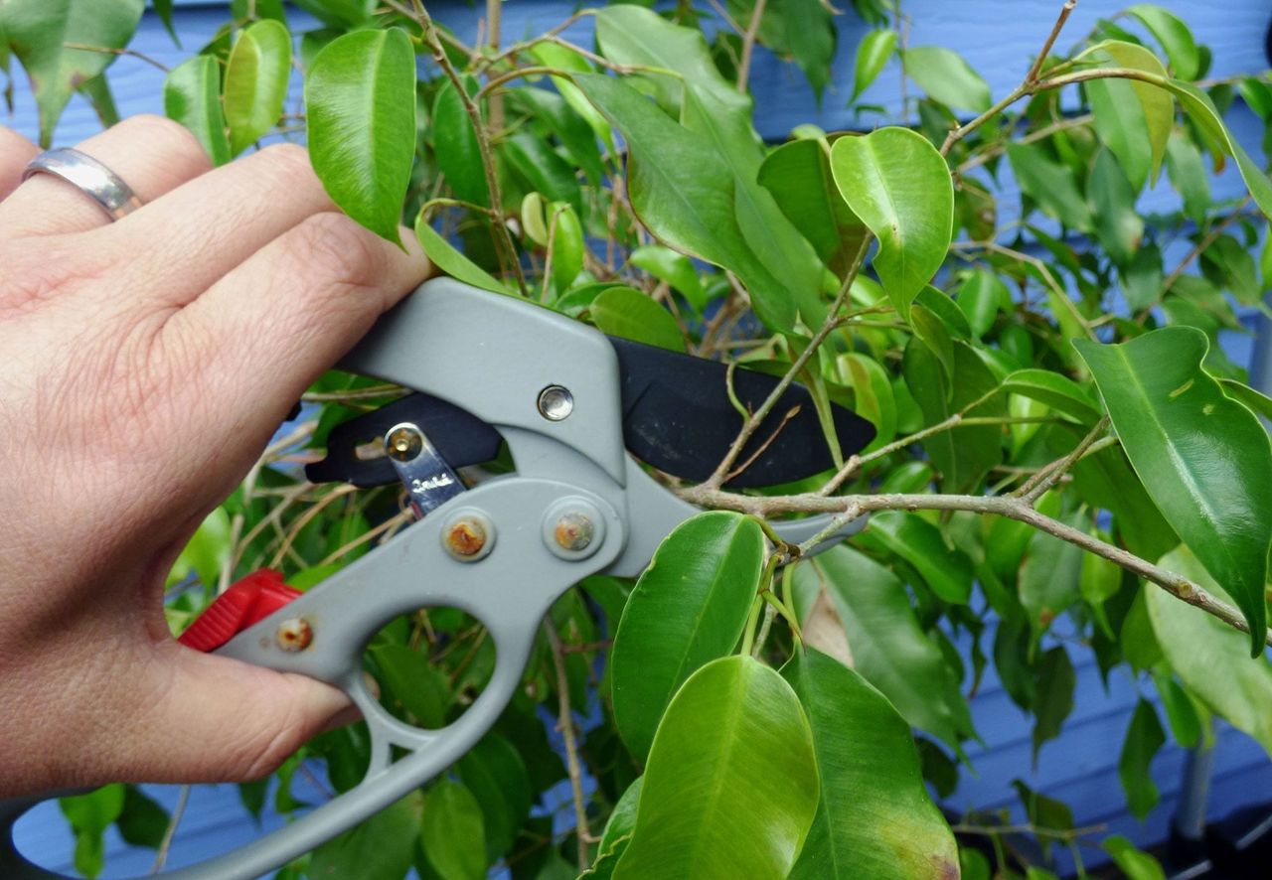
From the black shear blade at (653, 425), how far is the thin twig at (568, 744)?

10.1 cm

how far away is the red safety latch at (238, 609) from the camera in this shot

25.0 cm

Which object lies further away from the lens, the thin twig at (568, 744) or the spot at pixel (275, 333)?

The thin twig at (568, 744)

Who is nearer to the camera, the spot at pixel (670, 653) or the silver ring at (86, 180)?

The spot at pixel (670, 653)

Can you measure the spot at pixel (253, 368) to the glossy green leaf at (686, 191)?

7.4 cm

The red safety latch at (238, 609) from the spot at pixel (275, 333), distance?

6.1 cm

